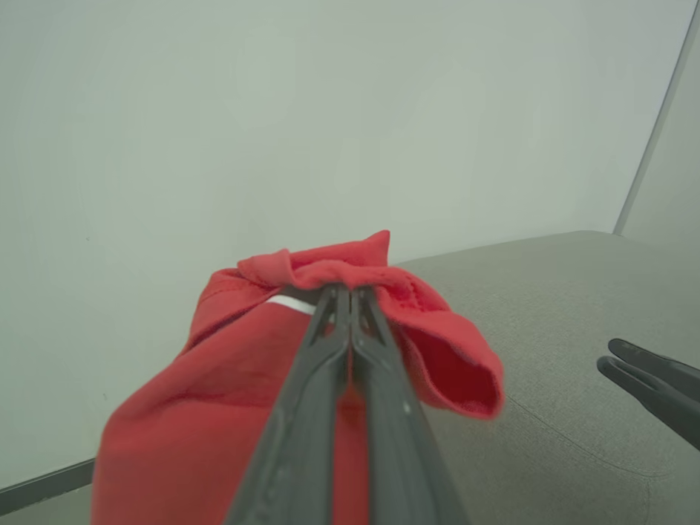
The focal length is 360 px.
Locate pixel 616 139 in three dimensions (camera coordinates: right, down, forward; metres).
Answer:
(0.852, -0.394, 1.156)

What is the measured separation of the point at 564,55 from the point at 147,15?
88.0 centimetres

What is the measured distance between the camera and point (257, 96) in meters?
0.519

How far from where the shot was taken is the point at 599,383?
443 millimetres

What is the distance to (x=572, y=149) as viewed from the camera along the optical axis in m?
1.063

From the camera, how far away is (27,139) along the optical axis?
386 mm

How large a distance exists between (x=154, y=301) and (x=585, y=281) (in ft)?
2.530

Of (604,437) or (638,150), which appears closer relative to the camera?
(604,437)

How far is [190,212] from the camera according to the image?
1.711 ft

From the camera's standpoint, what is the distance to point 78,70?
0.393 m

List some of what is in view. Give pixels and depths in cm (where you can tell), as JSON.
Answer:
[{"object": "clothing", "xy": [225, 382]}, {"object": "seat", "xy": [572, 307], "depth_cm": 59.6}]

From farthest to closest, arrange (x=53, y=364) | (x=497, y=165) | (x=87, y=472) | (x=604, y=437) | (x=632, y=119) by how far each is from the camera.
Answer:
(x=632, y=119), (x=497, y=165), (x=87, y=472), (x=53, y=364), (x=604, y=437)

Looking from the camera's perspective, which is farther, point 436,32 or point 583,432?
point 436,32

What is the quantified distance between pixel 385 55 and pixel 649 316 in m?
0.621

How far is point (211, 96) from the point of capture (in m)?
0.484

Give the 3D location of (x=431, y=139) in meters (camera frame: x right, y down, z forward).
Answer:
(0.164, -0.247, 0.738)

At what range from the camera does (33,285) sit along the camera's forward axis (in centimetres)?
43.7

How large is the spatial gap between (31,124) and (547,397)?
674 mm
